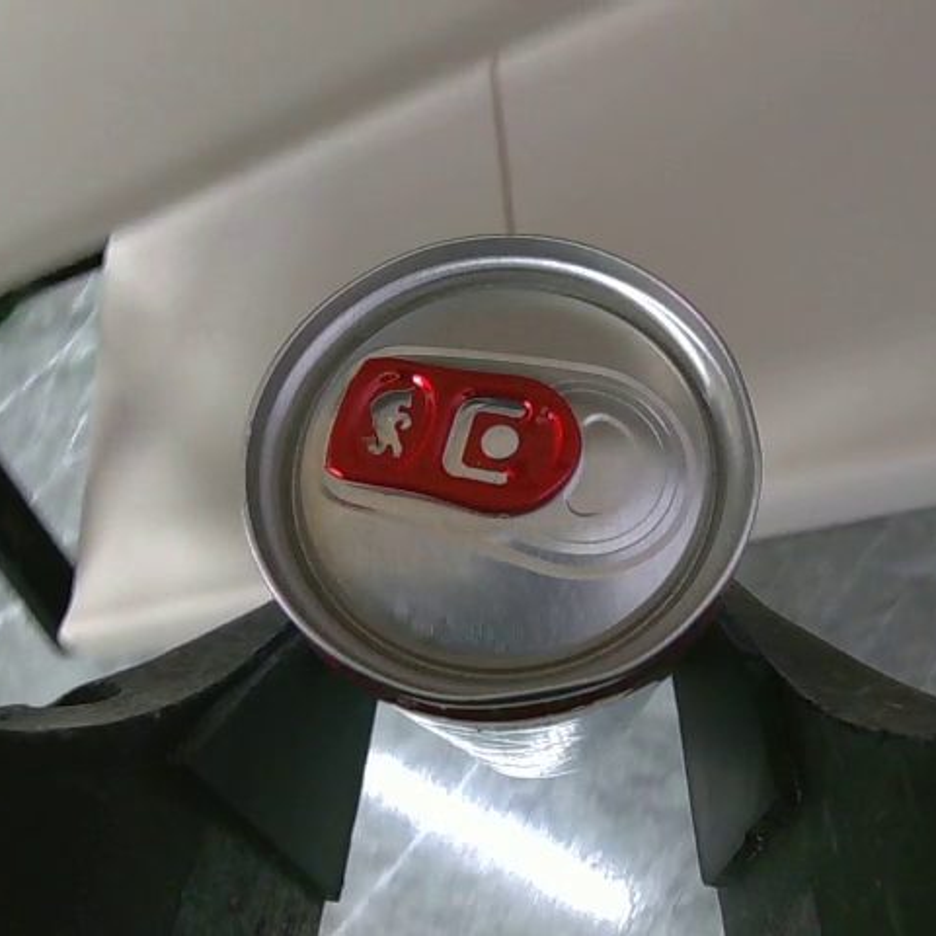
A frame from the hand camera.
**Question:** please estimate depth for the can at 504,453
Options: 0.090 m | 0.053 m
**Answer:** 0.090 m

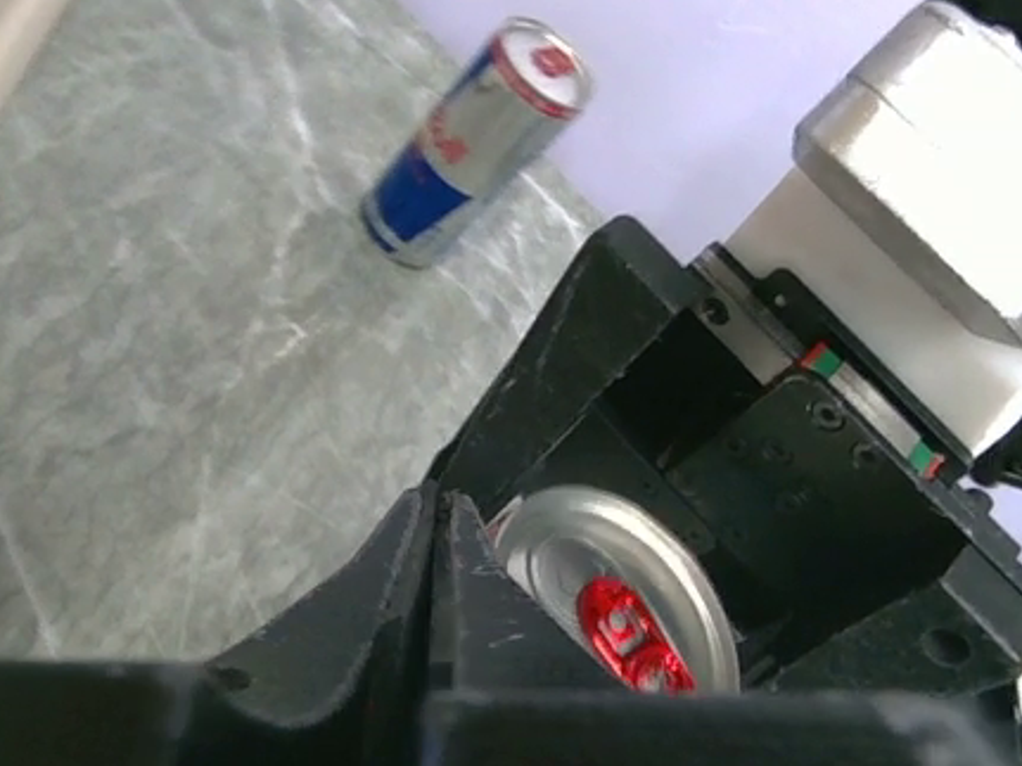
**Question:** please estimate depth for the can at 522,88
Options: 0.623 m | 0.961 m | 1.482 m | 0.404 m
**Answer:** 0.404 m

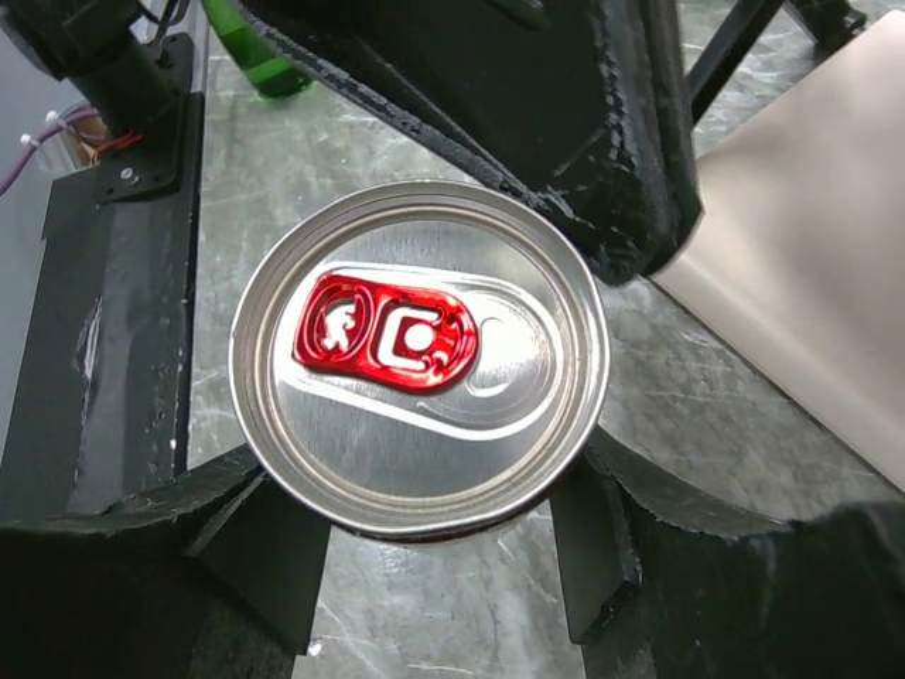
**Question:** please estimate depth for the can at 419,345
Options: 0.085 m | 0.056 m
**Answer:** 0.085 m

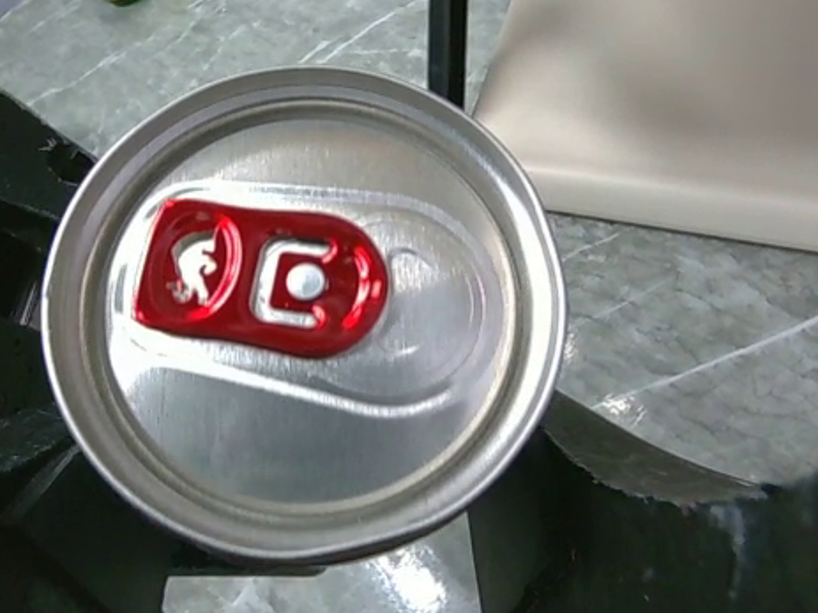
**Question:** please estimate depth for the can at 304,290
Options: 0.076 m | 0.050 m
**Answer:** 0.076 m

